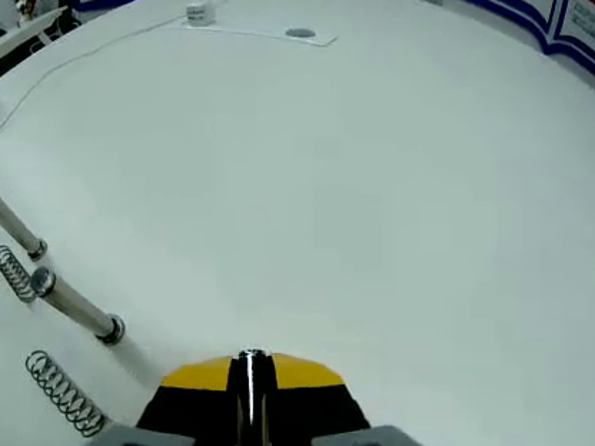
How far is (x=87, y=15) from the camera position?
8.846ft

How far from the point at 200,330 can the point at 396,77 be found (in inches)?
11.55

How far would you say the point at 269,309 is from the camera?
5.37 inches

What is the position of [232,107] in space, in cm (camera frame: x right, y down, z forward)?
(-5.2, -9.6, 23.3)

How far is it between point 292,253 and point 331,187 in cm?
5.2

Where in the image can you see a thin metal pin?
[249, 416]

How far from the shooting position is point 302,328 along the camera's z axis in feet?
0.433

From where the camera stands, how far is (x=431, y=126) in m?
0.229

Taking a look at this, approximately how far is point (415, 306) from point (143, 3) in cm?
91.7

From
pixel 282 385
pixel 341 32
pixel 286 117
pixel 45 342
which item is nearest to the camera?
pixel 282 385

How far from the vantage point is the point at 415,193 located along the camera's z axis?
183 millimetres

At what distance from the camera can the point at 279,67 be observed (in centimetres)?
28.0

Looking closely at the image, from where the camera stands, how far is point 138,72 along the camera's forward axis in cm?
28.7

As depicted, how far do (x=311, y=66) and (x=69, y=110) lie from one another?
270 mm

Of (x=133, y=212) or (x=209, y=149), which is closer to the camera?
(x=133, y=212)

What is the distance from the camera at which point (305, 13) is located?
1.373ft

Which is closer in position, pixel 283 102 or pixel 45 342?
pixel 45 342

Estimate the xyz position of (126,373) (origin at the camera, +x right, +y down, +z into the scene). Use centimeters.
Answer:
(-7.7, 7.2, 11.1)
